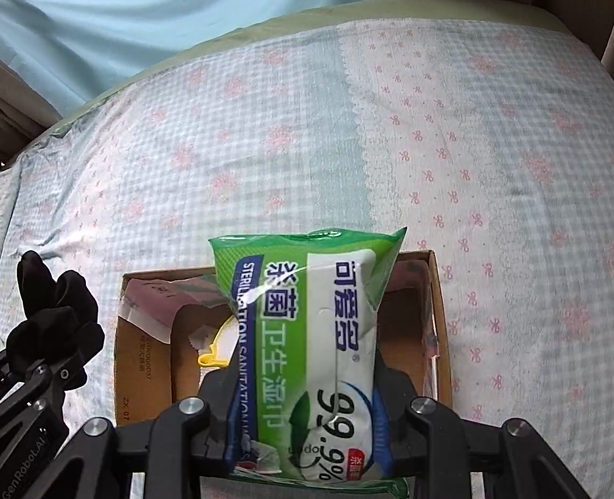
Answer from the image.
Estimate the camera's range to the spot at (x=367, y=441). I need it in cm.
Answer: Its depth is about 7.8 centimeters.
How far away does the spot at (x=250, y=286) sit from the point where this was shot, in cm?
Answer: Somewhere near 9.9 centimeters.
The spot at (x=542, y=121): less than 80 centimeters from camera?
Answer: Yes
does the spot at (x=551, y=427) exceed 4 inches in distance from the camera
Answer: Yes
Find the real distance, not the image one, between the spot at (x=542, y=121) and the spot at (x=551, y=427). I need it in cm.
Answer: Around 40.6 centimeters.
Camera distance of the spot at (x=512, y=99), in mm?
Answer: It's roughly 379 millimeters from the lens.
